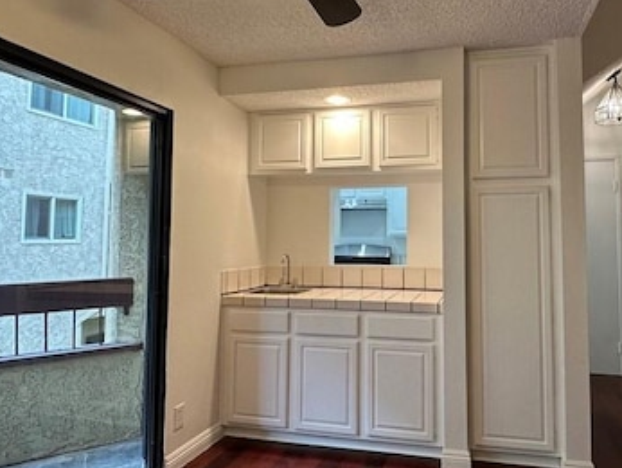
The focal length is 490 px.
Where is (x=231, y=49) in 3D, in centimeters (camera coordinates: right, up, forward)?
(-45, 110, 295)

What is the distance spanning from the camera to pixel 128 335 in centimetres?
275

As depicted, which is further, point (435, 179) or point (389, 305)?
point (435, 179)

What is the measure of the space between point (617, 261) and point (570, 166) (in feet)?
7.60

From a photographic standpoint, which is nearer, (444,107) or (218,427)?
(444,107)

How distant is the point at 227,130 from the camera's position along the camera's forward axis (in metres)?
3.38

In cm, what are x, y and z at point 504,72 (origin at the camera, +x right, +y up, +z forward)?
(114, 95, 269)

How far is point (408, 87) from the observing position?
9.60 feet

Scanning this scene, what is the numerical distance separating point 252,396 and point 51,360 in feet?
4.08

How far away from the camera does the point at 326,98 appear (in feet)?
10.5

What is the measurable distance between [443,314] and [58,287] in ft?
6.31

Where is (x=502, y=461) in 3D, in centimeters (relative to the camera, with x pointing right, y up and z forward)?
(111, -130, 273)

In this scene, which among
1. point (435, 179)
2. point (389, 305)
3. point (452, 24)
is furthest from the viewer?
point (435, 179)

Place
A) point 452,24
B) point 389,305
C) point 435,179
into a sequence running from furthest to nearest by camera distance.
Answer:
point 435,179 → point 389,305 → point 452,24

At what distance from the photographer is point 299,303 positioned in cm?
312

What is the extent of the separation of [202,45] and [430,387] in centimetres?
240

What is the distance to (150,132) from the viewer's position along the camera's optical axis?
281cm

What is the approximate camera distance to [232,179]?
135 inches

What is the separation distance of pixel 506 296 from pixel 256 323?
1.57 meters

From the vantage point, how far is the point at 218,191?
10.7ft

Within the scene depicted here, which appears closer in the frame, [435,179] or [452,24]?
[452,24]

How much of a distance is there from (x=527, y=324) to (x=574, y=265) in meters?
0.43

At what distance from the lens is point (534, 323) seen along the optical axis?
262cm
